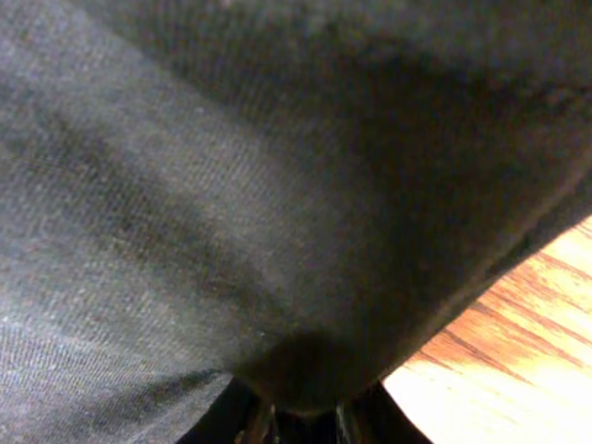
Distance of pixel (374, 326) from the lens? Don't use digits. eight centimetres
Depth of the black cloth at pixel (222, 185) from the viewer? Don't use digits. seven centimetres
i need the depth for pixel (180, 114)
Don't use digits. seven centimetres
